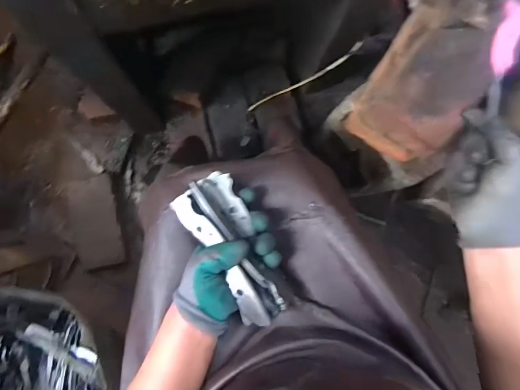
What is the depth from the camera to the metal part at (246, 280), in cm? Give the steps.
Edge pixels: (193, 181), (277, 314)
Real span across the line of sight ≈ 18.5 cm
Span in the image = √((277 - 193)² + (314 - 181)²) = 157 px
Focal length ≈ 330 px
Distance = focal length · real span / span in the image = 330 · 18.5 / 157 = 38.9 cm
